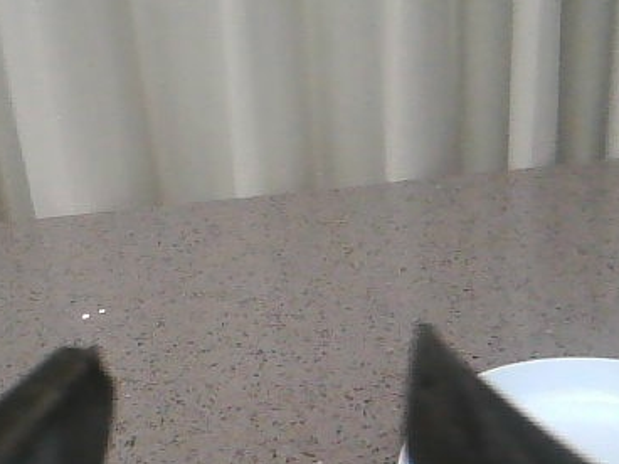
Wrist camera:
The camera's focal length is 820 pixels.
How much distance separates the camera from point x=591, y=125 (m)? 0.743 metres.
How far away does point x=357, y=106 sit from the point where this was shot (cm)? 70.9 centimetres.
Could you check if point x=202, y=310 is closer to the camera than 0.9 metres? Yes.
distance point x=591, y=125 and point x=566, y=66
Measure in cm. 6.5 centimetres.
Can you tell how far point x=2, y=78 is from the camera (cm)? 67.3 centimetres.
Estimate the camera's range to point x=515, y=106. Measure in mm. 714 millimetres.
